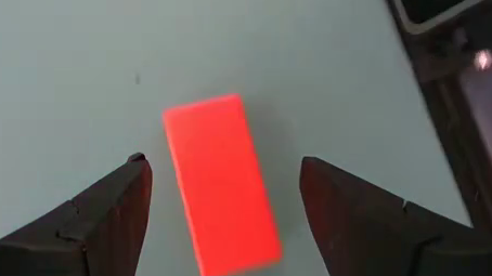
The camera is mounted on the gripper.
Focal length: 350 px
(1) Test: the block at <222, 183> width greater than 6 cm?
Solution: no
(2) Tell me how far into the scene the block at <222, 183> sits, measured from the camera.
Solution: 12.4 cm
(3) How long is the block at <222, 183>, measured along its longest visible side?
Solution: 6.1 cm
